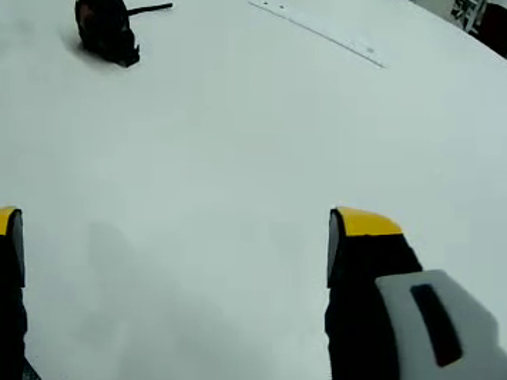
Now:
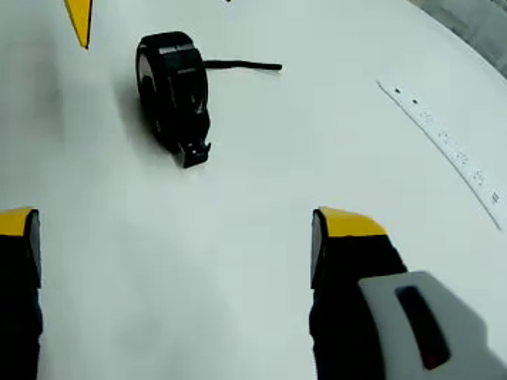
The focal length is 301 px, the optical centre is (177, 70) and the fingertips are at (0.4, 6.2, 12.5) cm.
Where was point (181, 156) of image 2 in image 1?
[121, 62]
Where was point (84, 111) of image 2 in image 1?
[46, 61]
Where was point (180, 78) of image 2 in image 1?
[111, 8]
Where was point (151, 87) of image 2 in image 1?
[93, 21]
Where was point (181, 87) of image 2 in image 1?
[112, 14]
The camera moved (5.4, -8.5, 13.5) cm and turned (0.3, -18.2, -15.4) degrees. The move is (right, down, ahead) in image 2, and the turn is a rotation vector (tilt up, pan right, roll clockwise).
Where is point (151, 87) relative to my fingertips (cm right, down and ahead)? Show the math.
In image 1: (93, 21)
Lens distortion: small
With the camera's turn undone = (93, 21) rotated by (-0.3, 18.2, 15.4) degrees = (205, 17)
Parallax in y = 17 - 87 = -70 px
Pixels from centre = 17 - 70 = -53 px
Depth = (focal length * move down - pixels from centre * move ahead) / parallax = (301 * (-8.5) - (-53) * 13.5) / (-70) = (-2558.5 - (-715.5)) / (-70) = -1843 / (-70) = 26.3 cm
Right of the camera = (x - centre x) * depth / focal length = (151 - 177) * 26.3 / 301 = -2.3 cm
Down from the camera = (y - centre y) * depth / focal length = (87 - 70) * 26.3 / 301 = 1.5 cm
Offset = (right, down, depth) - fingertips = (-2.3, 1.5, 26.3) - (0.4, 6.2, 12.5) = (-2.7, -4.7, 13.8) cm
Between the fingers? no
